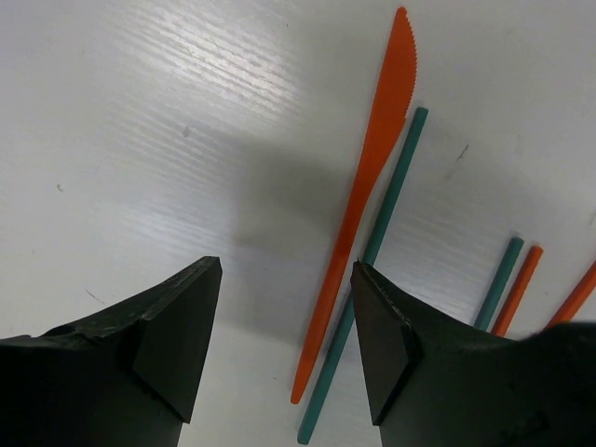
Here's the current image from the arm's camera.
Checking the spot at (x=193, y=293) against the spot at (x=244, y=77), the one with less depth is the spot at (x=193, y=293).
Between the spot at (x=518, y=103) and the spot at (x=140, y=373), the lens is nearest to the spot at (x=140, y=373).
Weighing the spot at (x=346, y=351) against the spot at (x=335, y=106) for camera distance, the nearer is the spot at (x=335, y=106).
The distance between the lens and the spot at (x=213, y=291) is 142 mm.
